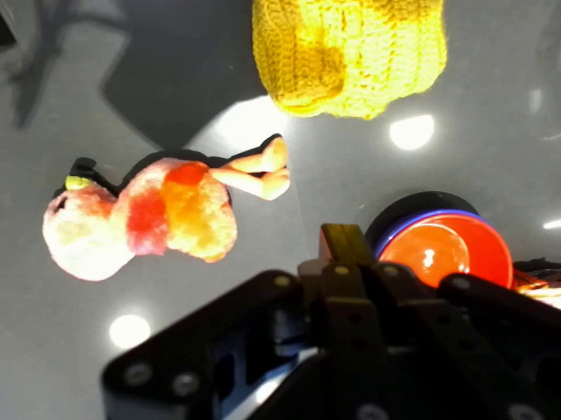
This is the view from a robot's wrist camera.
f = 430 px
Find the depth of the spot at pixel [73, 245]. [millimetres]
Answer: About 360 millimetres.
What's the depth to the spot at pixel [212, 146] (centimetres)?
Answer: About 41.1 centimetres.
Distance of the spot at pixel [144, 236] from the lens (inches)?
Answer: About 13.7 inches.
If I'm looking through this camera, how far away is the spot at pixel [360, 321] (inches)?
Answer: About 3.8 inches.
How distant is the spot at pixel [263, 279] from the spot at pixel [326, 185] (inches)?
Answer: About 12.7 inches.
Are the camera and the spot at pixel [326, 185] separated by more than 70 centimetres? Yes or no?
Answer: No.
